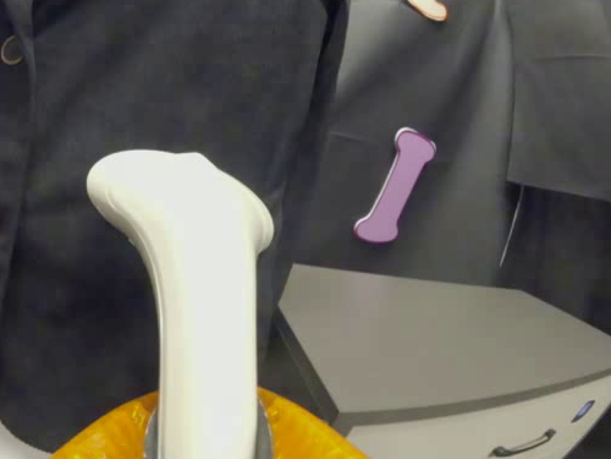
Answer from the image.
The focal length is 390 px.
Which one is farther, camera-wise: the dark jacket near [130, 72] or the cabinet near [435, 329]?
[A] the dark jacket [B] the cabinet
Answer:
B
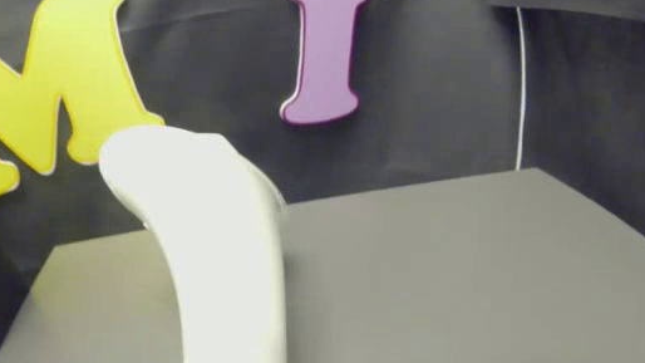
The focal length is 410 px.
Which one is farther, camera-wise: pixel [45, 24] or the grey table near [495, 317]?
[A] pixel [45, 24] [B] the grey table near [495, 317]
Answer:
A
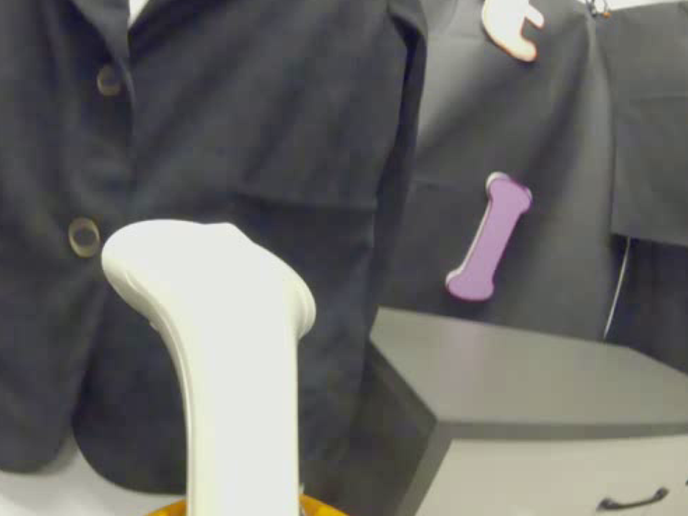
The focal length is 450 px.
Which one is farther, camera-wise: the garment steamer near [227, 425] or the jacket near [168, 174]?
[A] the garment steamer [B] the jacket
Answer:
B
